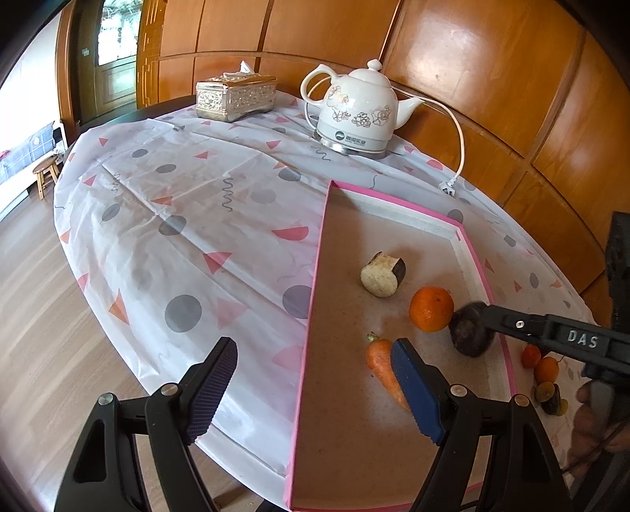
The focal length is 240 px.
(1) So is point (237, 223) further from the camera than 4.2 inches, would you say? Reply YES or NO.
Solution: YES.
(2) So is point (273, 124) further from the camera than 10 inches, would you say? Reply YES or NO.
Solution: YES.
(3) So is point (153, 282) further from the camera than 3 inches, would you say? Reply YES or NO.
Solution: YES.
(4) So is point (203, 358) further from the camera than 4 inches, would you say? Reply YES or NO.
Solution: YES.
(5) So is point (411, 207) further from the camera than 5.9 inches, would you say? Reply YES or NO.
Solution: YES.
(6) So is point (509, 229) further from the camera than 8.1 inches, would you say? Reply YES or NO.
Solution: YES.
